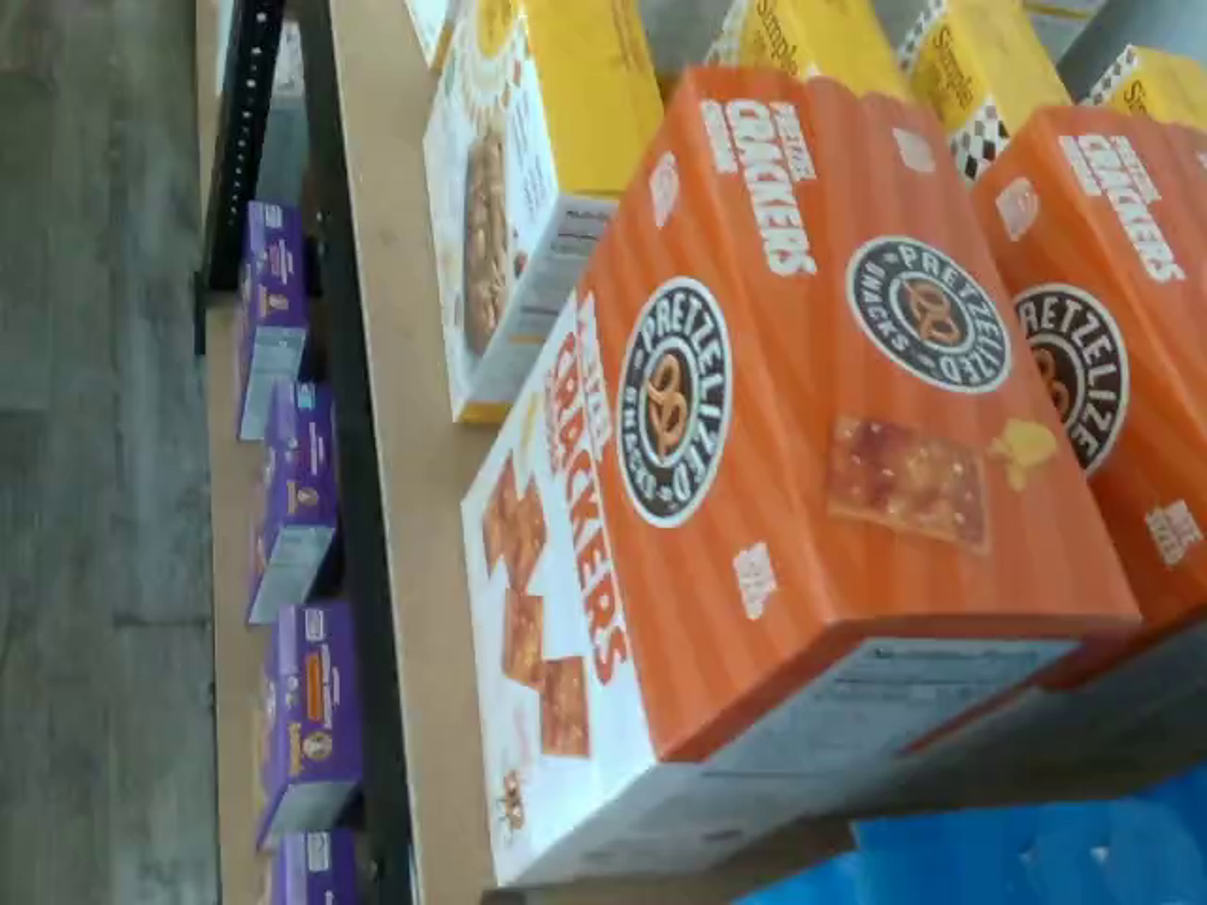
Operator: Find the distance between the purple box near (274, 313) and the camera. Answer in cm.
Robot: 98.1 centimeters
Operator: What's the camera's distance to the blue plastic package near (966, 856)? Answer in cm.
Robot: 17.5 centimeters
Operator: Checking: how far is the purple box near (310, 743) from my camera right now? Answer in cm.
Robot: 81.1 centimeters
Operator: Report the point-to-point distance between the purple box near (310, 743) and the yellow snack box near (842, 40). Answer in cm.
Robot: 59.9 centimeters
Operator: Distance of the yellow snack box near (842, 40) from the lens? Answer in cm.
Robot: 44.1 centimeters
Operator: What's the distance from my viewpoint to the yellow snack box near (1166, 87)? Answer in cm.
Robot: 52.2 centimeters
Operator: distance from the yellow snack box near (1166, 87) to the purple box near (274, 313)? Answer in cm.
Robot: 71.5 centimeters
